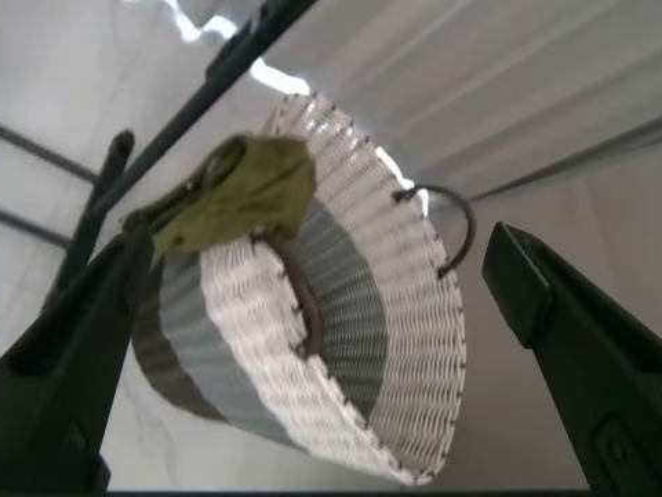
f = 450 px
(1) At what distance from the camera does the spot at (345, 104) appear? Round it. Answer in a sentence.
Solution: The spot at (345, 104) sits about 1.32m away.
(2) At what distance from the camera does the spot at (6, 73) appear? Round it. Answer in a sentence.
Solution: The spot at (6, 73) sits about 0.75m away.
(3) At what distance from the camera does the spot at (425, 106) appear? Round it. Answer in a sentence.
Solution: The spot at (425, 106) sits about 1.29m away.
(4) At what distance from the camera does the spot at (294, 193) appear? Round it. Answer in a sentence.
Solution: The spot at (294, 193) sits about 0.48m away.
(5) At what distance from the camera does the spot at (225, 296) appear? Round it. Answer in a sentence.
Solution: The spot at (225, 296) sits about 0.52m away.
(6) At what distance from the camera does the spot at (135, 352) appear? Round it. Answer in a sentence.
Solution: The spot at (135, 352) sits about 0.75m away.
